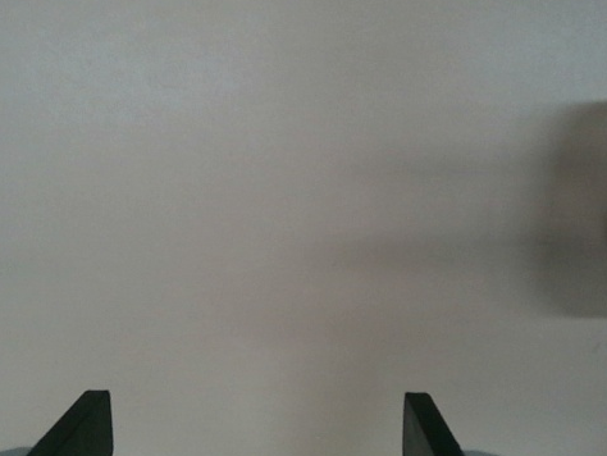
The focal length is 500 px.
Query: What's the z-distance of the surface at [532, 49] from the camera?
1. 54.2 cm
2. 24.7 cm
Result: 1
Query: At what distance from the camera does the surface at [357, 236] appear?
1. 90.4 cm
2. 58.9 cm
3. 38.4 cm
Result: 2
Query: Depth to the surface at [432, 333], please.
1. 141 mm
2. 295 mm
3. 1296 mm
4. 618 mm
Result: 4
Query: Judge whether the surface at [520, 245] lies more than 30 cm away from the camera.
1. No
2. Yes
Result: 2
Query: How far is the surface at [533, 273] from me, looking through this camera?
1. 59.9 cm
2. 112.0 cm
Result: 1
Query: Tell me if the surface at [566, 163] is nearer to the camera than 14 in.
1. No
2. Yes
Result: 1
